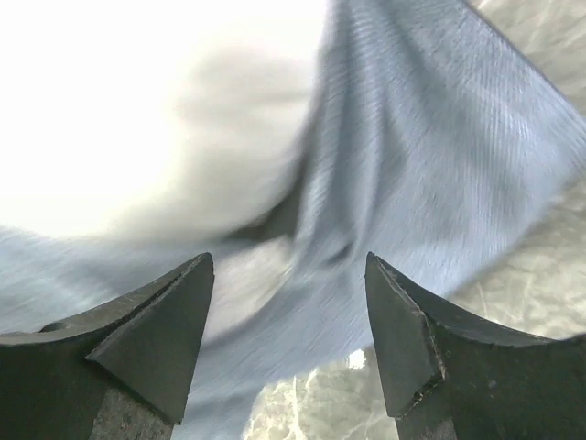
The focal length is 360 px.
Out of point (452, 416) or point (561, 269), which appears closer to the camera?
point (452, 416)

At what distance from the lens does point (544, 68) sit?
27.6cm

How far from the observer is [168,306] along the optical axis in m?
0.099

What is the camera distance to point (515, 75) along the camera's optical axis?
0.242 m

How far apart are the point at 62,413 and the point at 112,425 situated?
0.058 ft

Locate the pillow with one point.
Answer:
[138, 110]

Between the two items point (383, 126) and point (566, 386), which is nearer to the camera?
point (566, 386)

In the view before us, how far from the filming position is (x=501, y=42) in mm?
241

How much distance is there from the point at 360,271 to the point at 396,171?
0.227 feet

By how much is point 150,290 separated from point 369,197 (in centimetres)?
15.6

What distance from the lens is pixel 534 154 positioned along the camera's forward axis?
0.250 metres

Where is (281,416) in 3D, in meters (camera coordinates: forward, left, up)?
(0.402, 0.021, -0.223)

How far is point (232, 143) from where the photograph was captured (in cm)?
19.8

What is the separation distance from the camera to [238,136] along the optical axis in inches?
7.83

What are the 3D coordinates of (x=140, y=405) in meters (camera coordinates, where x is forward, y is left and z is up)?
(0.083, 0.037, -0.044)

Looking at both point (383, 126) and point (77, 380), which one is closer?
point (77, 380)

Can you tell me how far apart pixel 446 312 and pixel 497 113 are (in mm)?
210

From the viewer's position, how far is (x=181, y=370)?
0.110m
